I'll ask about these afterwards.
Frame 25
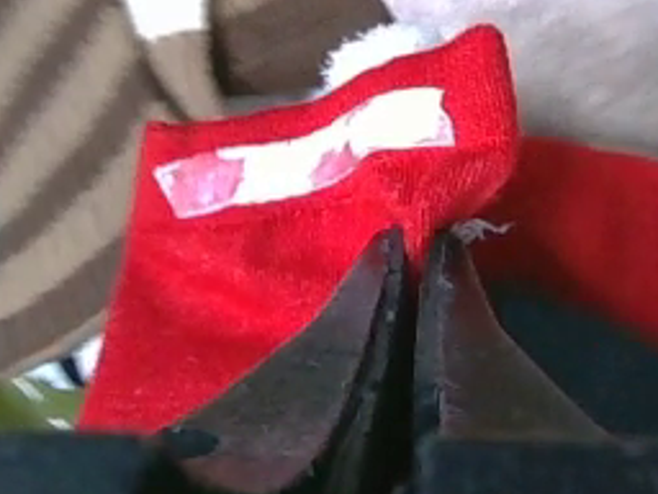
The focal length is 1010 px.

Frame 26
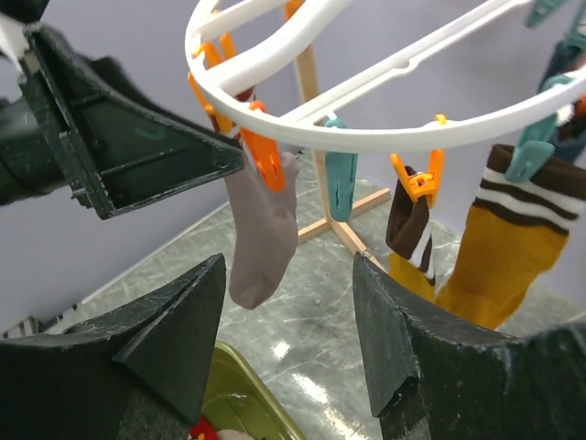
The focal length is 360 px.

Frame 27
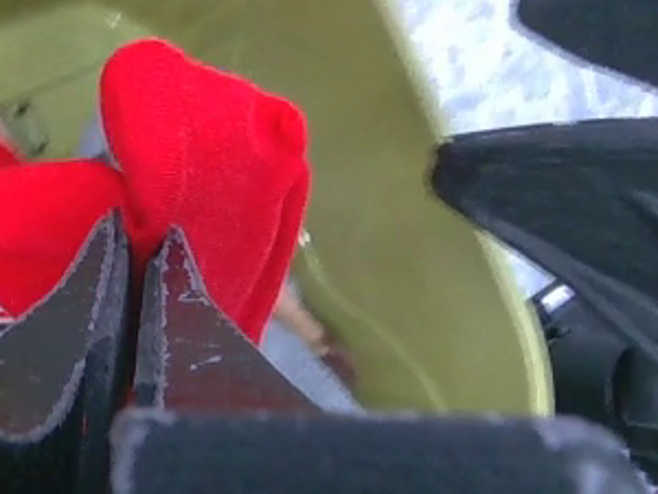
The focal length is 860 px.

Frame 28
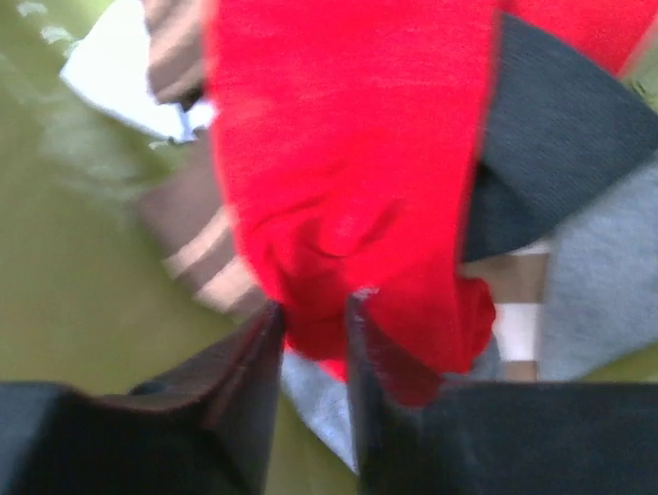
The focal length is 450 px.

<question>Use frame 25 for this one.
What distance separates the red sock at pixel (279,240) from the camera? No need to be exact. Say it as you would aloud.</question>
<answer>One hundred sixty-five millimetres</answer>
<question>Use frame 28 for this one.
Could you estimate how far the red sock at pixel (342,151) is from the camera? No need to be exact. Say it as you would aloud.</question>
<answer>One hundred twenty-one millimetres</answer>
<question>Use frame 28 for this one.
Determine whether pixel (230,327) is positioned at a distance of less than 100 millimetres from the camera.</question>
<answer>Nope</answer>
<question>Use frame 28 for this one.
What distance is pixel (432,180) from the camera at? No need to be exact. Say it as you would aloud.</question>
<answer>One hundred twenty-two millimetres</answer>
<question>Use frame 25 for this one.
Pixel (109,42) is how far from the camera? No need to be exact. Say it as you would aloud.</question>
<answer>Two hundred fifteen millimetres</answer>
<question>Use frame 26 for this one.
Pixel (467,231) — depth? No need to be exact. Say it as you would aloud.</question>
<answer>Three hundred three millimetres</answer>
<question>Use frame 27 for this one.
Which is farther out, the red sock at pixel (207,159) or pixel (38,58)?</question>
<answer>Pixel (38,58)</answer>
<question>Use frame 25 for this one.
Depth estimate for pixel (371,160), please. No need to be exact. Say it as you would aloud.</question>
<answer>One hundred forty-nine millimetres</answer>
